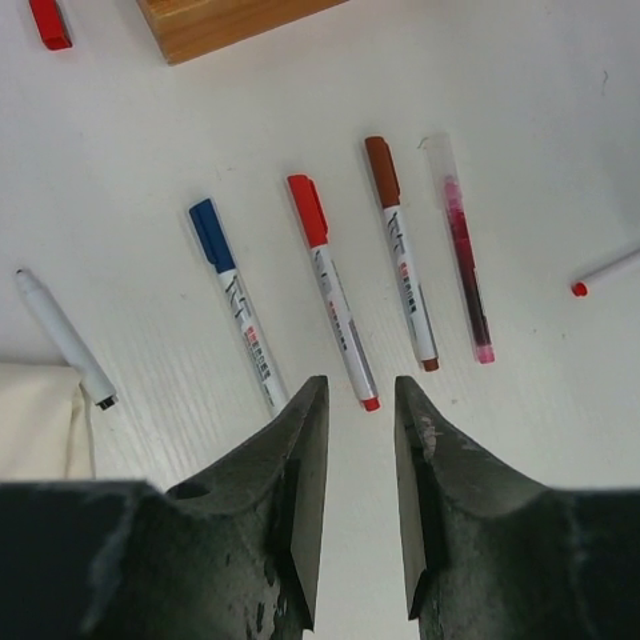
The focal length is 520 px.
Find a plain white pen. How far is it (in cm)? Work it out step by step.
Pixel: (38, 299)
Endpoints: (18, 270), (111, 405)
Apparent span = sqrt((111 - 18)^2 + (405 - 270)^2) = 164 px
True span ≈ 8.4 cm
Distance from the camera = focal length * true span / apparent span = 520 * 8.4 / 164 = 26.6 cm
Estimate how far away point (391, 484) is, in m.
0.31
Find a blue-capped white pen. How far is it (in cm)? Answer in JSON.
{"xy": [204, 216], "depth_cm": 28.0}
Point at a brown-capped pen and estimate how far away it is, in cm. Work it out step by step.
Pixel: (376, 146)
Endpoints: (375, 137), (430, 371)
Apparent span = sqrt((430 - 375)^2 + (371 - 137)^2) = 240 px
True span ≈ 14.0 cm
Distance from the camera = focal length * true span / apparent span = 520 * 14.0 / 240 = 30.3 cm
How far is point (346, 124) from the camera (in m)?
0.31
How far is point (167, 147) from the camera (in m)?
0.28
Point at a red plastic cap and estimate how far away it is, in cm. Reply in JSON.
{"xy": [50, 30], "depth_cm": 26.2}
